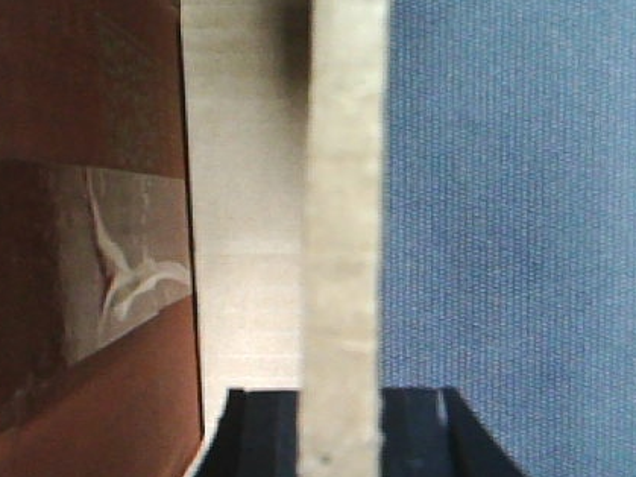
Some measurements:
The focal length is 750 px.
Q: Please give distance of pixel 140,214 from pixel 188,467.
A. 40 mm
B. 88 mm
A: B. 88 mm
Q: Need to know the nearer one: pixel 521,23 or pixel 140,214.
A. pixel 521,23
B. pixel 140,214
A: B. pixel 140,214
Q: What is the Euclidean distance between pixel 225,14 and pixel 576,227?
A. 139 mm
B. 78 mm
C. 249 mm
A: A. 139 mm
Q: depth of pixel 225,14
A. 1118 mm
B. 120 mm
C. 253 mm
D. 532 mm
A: C. 253 mm
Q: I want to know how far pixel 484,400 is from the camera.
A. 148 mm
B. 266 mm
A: B. 266 mm
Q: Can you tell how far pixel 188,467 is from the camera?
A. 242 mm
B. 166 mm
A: A. 242 mm
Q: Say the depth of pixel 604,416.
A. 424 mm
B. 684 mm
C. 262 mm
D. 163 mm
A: C. 262 mm
